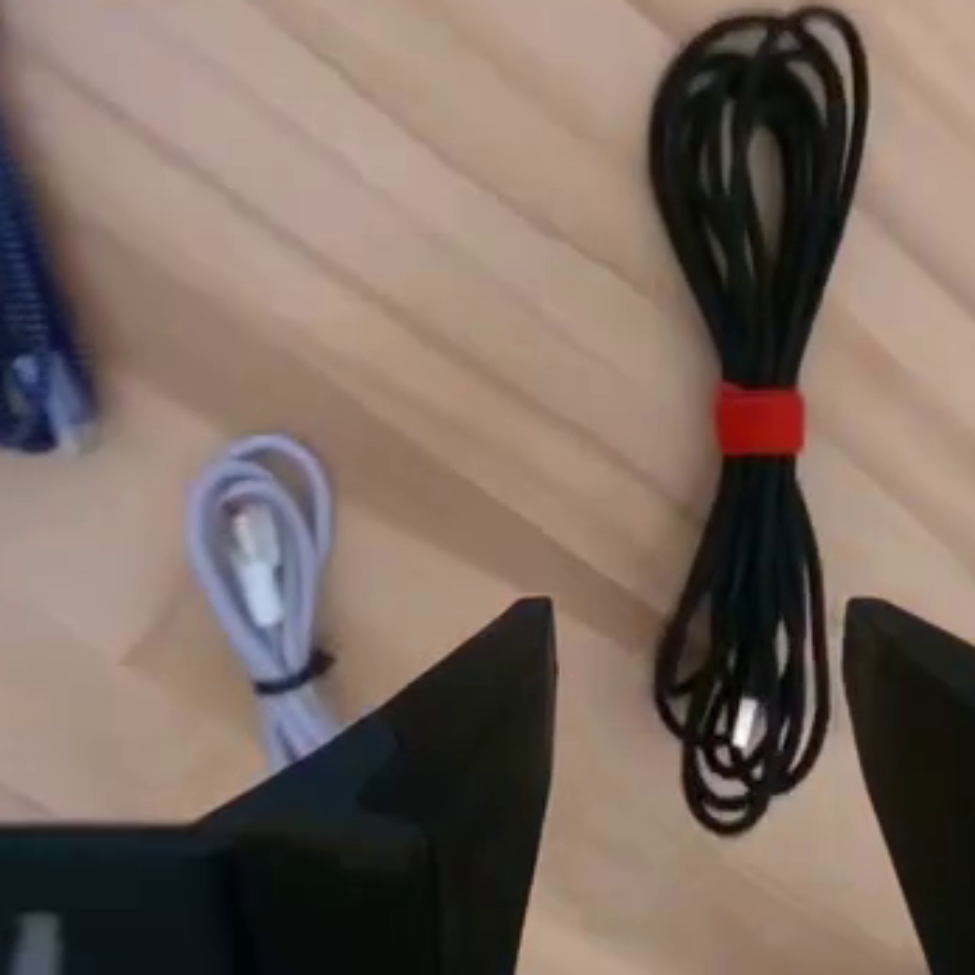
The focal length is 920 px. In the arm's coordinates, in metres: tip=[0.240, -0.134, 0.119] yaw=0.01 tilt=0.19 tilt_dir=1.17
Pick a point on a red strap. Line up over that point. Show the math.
Red strap: pixel (760, 414)
Going straight down, the gripper lands at: (627, 450)
Gap right in the picture ≈ 0.031 m
Gap up in the picture ≈ 0.011 m
Picture right, in the arm's axes = (cos(yaw), sin(yaw)) = (cos(0.01), sin(0.01)) = (1.000, 0.010)
Picture up, in the arm's axes = (-sin(yaw), cos(yaw)) = (-0.010, 1.000)
Move = gap right · picture right + gap up · picture up = 0.031 · (1.000, 0.010) + 0.011 · (-0.010, 1.000) = (0.031, 0.011) m
Target = tip + move = (0.240, -0.134) + (0.031, 0.011) = (0.271, -0.123) m
Length of the move = √(0.031² + 0.011²) = 0.033 m
Lined up to begin with (within 0.02 m)? 0.033 ≥ 0.02, so no
